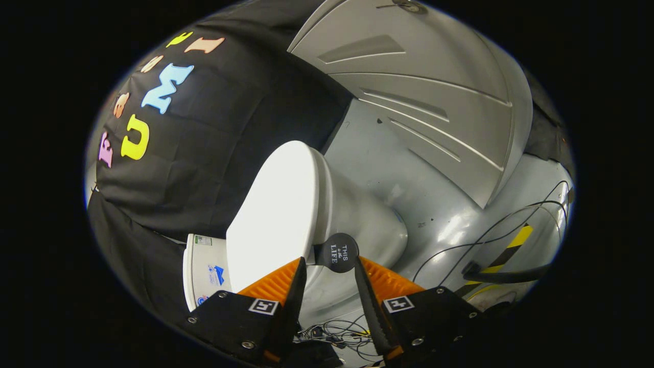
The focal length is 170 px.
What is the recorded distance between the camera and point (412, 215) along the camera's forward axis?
0.540 metres

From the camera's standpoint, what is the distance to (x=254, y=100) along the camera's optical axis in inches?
28.06

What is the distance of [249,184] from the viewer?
3.150 feet

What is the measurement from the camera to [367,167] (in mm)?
768

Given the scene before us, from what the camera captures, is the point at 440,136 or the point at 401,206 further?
the point at 401,206

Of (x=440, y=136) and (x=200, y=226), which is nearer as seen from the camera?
(x=440, y=136)

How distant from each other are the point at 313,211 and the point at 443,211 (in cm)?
47.6

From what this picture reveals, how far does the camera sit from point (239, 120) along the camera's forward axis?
73.2 centimetres

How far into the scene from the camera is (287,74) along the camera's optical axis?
2.334ft

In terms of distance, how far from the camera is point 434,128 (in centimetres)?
23.0

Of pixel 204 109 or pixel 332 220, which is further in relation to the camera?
pixel 204 109

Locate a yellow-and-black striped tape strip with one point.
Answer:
[514,245]

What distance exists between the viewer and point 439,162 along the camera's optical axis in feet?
1.247

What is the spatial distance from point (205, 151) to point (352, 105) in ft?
3.318

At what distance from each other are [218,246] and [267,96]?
33.99 inches

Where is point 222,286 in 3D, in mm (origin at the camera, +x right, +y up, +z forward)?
(-298, -299, 303)

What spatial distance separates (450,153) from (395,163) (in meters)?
0.406

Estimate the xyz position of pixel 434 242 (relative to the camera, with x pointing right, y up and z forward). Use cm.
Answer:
(33.0, -19.1, 44.7)
